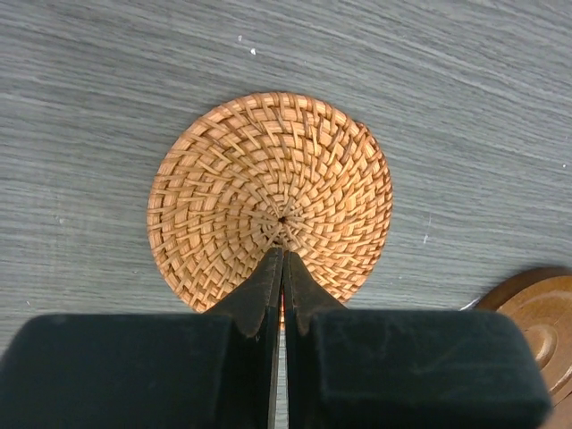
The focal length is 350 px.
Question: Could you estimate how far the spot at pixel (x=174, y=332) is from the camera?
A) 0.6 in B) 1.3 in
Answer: B) 1.3 in

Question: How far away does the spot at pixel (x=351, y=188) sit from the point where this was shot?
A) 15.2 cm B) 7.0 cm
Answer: A) 15.2 cm

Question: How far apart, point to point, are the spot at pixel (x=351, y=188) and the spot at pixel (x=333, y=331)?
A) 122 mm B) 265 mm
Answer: A) 122 mm

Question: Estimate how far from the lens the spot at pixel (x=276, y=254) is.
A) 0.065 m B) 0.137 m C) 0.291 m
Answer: B) 0.137 m

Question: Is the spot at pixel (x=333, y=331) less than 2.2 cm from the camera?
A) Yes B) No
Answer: B) No

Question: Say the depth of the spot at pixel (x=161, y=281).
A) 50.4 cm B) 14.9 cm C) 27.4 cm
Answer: B) 14.9 cm

